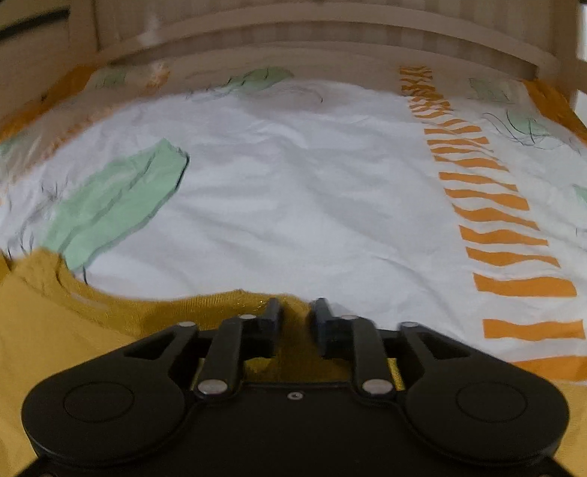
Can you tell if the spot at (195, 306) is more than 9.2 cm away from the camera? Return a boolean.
True

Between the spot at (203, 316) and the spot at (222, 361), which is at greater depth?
The spot at (203, 316).

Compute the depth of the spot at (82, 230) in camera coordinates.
23 cm.

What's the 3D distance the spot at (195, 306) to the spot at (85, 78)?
116 cm.

